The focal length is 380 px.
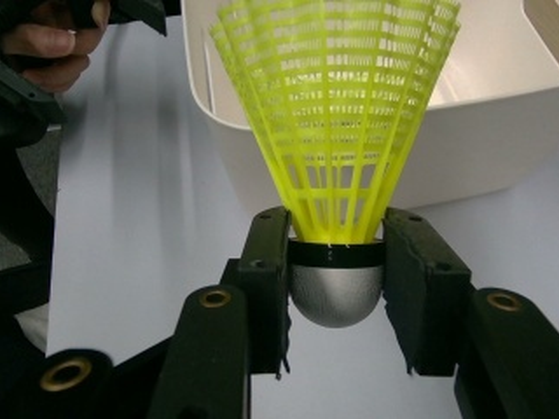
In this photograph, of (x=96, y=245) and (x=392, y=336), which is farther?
(x=96, y=245)

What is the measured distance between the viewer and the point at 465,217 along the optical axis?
0.31m

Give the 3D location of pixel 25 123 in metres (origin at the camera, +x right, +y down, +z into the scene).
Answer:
(-0.205, -0.070, 0.315)

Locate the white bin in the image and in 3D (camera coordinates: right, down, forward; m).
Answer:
(540,105), at (0.141, -0.056, 0.196)

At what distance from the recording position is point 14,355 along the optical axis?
325 mm

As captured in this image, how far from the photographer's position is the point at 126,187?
13.47 inches

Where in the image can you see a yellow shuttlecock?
[334, 112]

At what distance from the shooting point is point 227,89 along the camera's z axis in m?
0.30

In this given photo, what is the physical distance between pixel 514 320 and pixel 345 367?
0.748ft

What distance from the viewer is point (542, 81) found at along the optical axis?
282 millimetres

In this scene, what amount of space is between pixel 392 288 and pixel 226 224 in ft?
0.80

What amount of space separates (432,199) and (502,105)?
0.12m

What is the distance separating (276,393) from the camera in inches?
10.39

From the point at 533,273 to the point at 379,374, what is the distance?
14.8cm

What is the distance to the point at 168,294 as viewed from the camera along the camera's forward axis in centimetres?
29.9

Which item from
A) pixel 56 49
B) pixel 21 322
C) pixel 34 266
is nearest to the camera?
pixel 56 49

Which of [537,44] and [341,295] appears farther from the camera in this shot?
[537,44]

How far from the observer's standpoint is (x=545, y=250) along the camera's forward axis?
0.30m

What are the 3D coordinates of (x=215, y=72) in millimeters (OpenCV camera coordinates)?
(-46, -101, 281)
